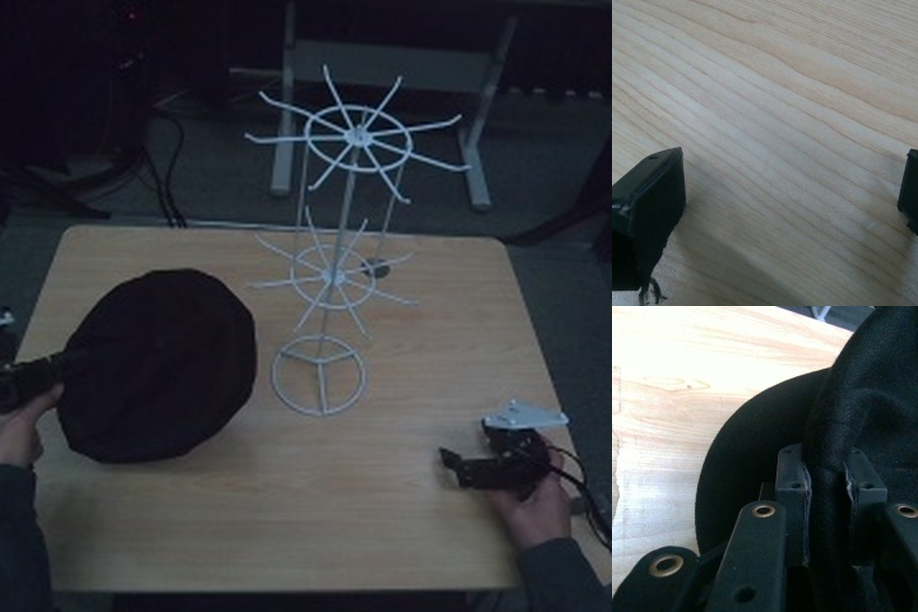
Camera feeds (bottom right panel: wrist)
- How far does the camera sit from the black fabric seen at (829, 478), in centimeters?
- 8.8 centimeters
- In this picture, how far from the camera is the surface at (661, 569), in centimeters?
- 6.1 centimeters
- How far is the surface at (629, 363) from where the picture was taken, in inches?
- 10.6 inches
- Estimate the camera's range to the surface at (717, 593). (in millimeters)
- 50 millimeters
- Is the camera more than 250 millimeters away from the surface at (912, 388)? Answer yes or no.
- No
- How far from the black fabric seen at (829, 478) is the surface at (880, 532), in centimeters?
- 2.3 centimeters
